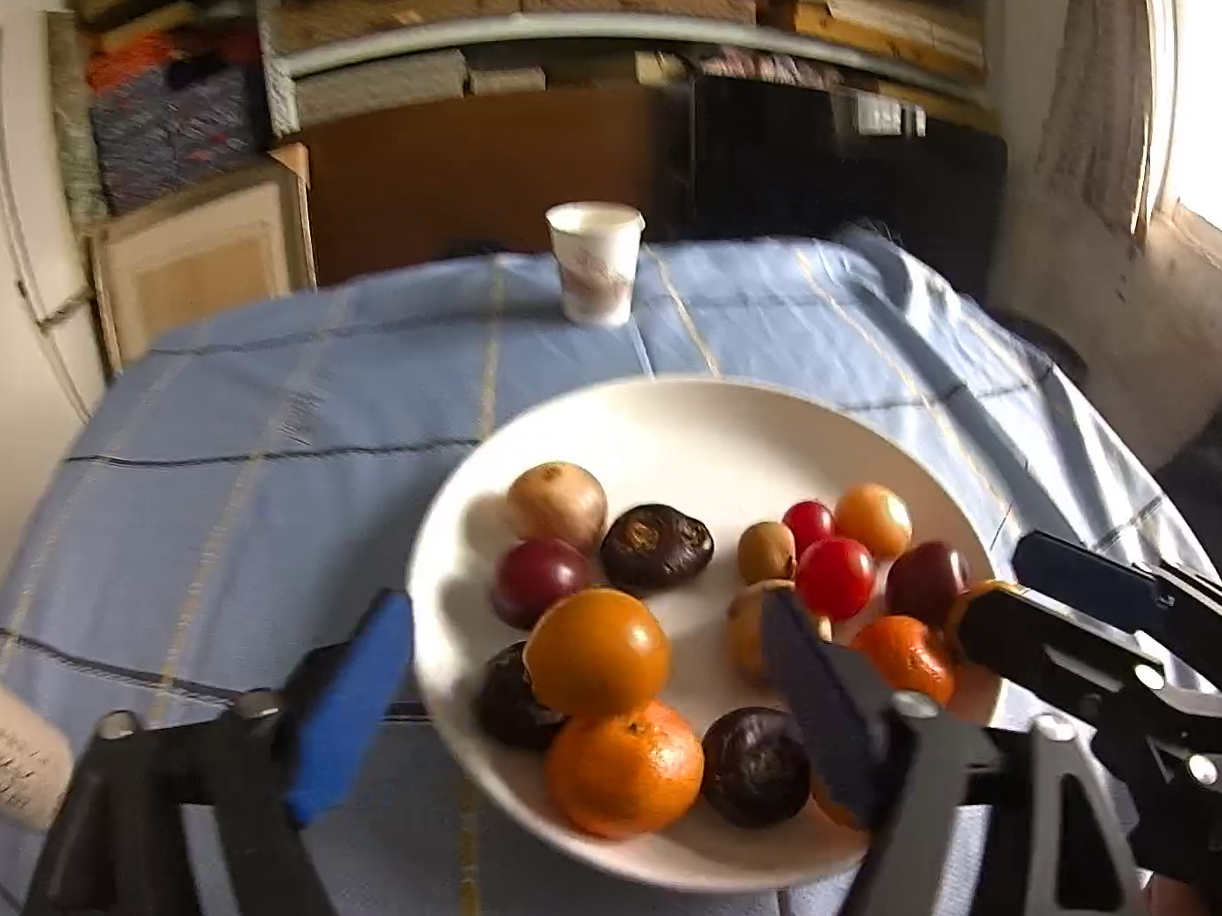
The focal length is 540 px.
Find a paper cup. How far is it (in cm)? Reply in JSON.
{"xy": [595, 237], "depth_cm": 36.9}
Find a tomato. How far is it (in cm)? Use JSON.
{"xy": [834, 574], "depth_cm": 20.1}
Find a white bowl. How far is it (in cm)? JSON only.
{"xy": [731, 454], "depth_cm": 29.3}
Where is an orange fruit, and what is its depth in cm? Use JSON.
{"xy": [625, 775], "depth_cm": 13.2}
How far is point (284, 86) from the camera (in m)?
0.86
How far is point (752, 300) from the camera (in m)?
0.46
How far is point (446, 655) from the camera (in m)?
0.18
